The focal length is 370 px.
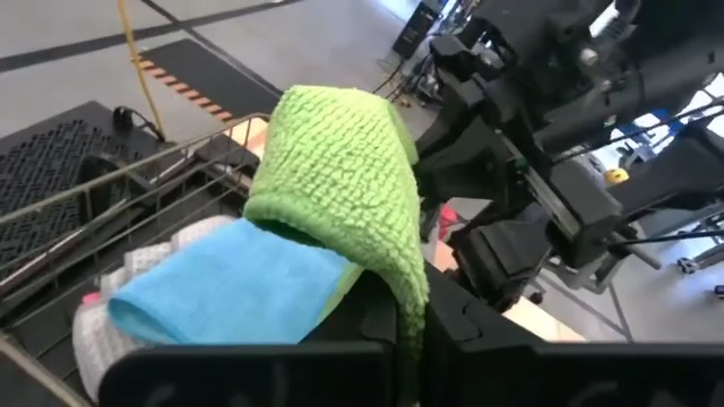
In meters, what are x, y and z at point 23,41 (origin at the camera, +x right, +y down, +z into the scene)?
(-1.398, -0.679, 1.487)

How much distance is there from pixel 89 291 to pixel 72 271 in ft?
0.07

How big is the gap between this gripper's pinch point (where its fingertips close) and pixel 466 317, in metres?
0.04

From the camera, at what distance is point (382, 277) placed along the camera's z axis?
0.08 metres

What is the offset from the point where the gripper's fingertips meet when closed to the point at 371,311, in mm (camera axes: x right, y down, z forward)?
(-9, 0, -41)

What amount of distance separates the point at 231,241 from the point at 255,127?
293 mm

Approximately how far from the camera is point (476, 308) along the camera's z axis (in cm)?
7.0

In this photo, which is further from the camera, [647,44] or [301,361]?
[647,44]

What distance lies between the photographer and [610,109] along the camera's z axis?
0.729 ft

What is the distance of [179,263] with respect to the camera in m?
0.28

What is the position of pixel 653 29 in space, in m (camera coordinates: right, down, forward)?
(0.167, -0.102, 0.209)

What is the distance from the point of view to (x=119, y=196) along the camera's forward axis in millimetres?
368

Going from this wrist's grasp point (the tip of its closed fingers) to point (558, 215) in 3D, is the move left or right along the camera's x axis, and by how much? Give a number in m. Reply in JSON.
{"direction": "right", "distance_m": 0.094}

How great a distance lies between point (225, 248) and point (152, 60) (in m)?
1.91

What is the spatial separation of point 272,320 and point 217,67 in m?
2.08

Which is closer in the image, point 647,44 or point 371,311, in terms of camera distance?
point 371,311

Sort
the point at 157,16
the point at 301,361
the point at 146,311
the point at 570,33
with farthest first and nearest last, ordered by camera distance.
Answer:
the point at 157,16, the point at 146,311, the point at 570,33, the point at 301,361

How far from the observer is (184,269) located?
0.28 metres

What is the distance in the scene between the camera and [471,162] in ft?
0.78

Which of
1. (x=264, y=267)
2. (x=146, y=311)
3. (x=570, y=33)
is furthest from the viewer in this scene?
(x=264, y=267)

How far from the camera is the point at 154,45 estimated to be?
1.88 m

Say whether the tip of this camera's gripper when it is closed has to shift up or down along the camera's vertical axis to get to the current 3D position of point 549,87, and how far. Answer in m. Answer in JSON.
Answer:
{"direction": "up", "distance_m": 0.087}

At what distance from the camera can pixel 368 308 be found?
0.229 feet

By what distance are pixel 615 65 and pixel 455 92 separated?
3.69 inches

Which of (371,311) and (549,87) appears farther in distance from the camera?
(549,87)

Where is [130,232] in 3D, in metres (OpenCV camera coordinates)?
(-0.231, 0.025, 0.358)

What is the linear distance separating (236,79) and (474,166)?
2078 millimetres
